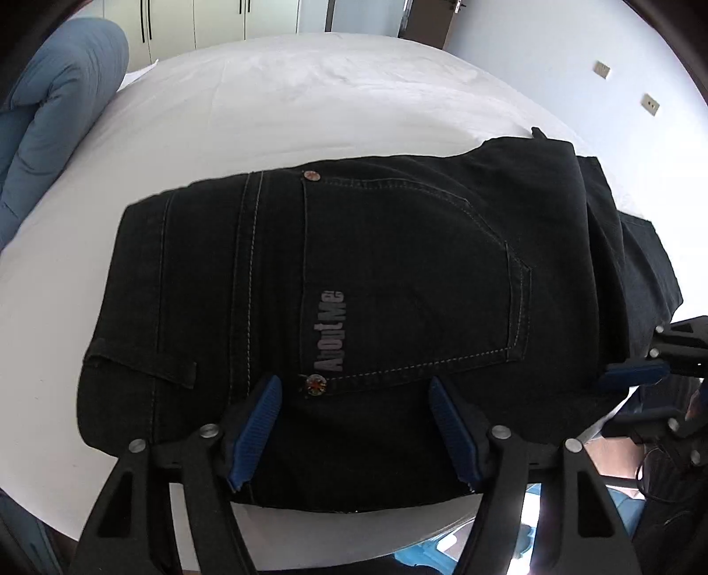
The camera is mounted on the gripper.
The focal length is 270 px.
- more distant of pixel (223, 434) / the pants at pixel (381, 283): The pants at pixel (381, 283).
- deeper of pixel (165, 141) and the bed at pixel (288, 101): The bed at pixel (288, 101).
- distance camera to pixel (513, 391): 121 mm.
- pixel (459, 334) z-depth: 123 mm.
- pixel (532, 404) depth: 120 mm.
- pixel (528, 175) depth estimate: 183 mm.
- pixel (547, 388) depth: 125 mm.
